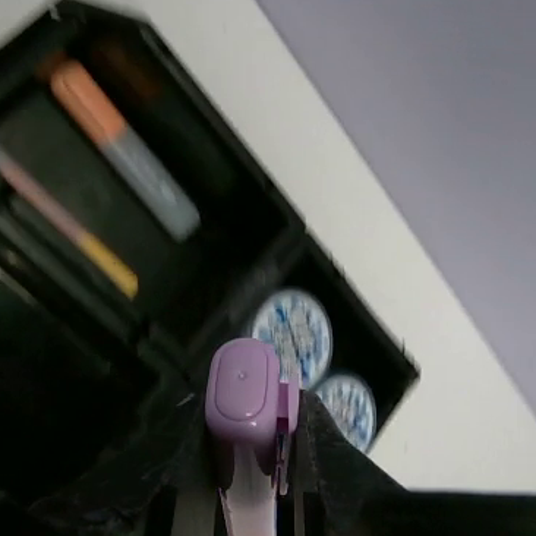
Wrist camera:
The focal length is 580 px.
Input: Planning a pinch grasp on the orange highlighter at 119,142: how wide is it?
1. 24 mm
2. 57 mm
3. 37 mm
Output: 1
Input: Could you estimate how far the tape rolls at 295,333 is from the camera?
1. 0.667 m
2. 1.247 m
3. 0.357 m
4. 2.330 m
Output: 3
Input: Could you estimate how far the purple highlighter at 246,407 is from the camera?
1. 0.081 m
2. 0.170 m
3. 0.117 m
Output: 3
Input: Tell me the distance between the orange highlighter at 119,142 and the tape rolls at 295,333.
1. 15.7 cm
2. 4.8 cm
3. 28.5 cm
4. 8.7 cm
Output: 1
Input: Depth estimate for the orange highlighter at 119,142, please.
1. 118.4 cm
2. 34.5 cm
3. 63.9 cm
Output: 2
